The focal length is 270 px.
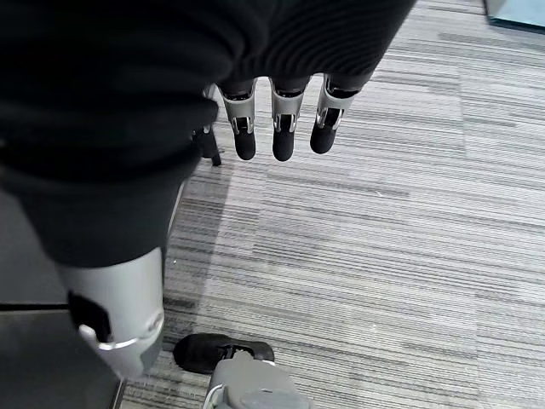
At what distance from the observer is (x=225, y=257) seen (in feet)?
1.942

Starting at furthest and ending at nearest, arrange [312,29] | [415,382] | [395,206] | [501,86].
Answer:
1. [501,86]
2. [395,206]
3. [415,382]
4. [312,29]

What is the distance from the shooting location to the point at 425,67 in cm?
75.0

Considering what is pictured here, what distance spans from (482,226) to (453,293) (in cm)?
16.9

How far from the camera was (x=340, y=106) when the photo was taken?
0.144m

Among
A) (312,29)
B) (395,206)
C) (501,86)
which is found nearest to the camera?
(312,29)

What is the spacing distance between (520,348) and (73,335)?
0.734 meters

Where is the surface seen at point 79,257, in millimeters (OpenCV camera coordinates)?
(-44, 10, 66)

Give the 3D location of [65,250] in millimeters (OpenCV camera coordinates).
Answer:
(-46, 8, 64)

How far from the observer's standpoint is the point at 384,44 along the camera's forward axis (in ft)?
0.263

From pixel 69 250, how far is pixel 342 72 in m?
0.095

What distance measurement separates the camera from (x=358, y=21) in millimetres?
68

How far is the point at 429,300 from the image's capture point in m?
0.545

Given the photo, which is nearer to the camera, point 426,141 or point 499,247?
point 499,247

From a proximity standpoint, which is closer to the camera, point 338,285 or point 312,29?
point 312,29

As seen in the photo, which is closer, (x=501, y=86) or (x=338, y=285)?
(x=338, y=285)

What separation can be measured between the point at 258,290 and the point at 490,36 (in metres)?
0.986

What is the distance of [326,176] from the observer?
2.123 feet

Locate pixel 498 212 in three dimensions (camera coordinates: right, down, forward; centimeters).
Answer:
(52.9, -1.1, 59.9)

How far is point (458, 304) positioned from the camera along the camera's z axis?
541mm

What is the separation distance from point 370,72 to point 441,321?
595mm

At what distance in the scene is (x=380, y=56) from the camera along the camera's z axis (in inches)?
3.50

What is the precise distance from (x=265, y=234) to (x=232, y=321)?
193mm
